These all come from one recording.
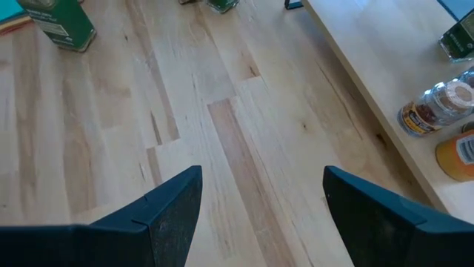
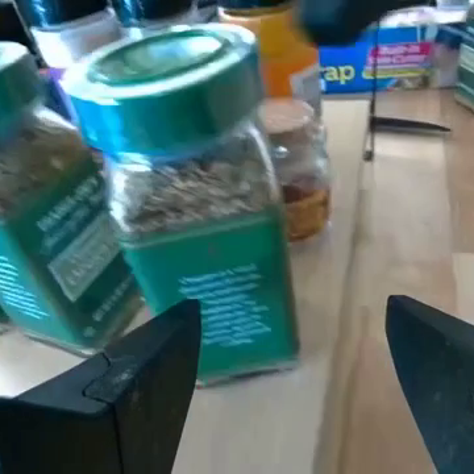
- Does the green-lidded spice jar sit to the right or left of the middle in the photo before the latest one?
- Left.
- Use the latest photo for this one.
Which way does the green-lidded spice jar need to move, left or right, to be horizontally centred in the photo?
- Right.
